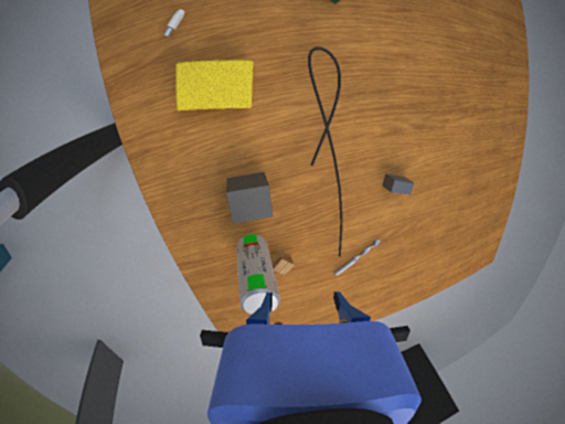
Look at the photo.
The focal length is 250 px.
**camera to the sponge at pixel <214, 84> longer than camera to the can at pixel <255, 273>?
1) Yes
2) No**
2)

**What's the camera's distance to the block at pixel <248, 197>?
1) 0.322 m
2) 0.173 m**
1)

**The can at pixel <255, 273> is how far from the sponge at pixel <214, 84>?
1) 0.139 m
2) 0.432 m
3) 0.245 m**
3)

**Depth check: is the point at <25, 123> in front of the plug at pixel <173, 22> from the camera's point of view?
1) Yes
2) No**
2)

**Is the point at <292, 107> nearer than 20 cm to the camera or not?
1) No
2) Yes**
1)

